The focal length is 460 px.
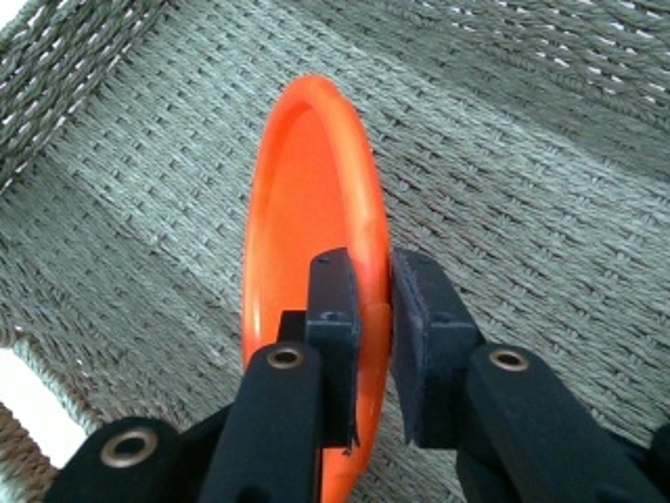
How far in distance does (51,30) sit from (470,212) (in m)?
0.26

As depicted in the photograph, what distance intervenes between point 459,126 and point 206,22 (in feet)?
0.60

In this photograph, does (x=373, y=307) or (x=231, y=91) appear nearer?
(x=373, y=307)

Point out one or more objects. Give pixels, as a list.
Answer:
- orange plate (310, 242)

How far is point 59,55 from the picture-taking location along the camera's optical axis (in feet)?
0.88

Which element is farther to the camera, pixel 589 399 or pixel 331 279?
pixel 589 399

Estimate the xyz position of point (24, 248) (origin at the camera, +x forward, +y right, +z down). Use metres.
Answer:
(0.278, -0.194, -0.002)

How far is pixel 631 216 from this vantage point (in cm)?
21.1

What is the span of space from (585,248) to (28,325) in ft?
0.83

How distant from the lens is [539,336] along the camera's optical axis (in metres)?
0.20

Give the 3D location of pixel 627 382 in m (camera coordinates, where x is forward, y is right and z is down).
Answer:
(0.193, 0.123, 0.055)

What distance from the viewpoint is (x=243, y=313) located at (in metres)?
0.22

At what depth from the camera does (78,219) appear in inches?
10.87

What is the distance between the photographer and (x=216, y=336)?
0.777 ft

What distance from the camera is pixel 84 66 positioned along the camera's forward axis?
0.927ft

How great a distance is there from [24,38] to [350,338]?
27.9cm

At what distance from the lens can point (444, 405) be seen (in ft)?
0.25

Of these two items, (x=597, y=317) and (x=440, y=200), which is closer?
(x=597, y=317)
